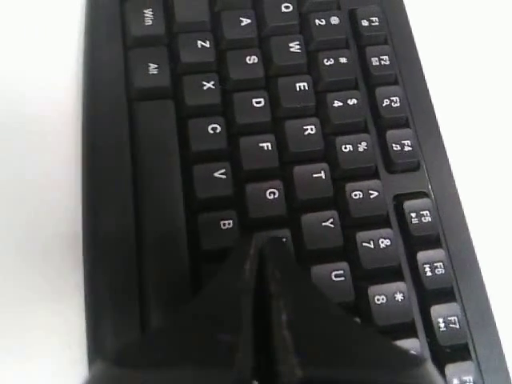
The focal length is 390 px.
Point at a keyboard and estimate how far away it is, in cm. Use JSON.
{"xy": [266, 119], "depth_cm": 15.8}
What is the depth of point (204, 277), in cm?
14.2
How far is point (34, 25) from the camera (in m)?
0.181
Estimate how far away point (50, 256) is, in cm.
15.5
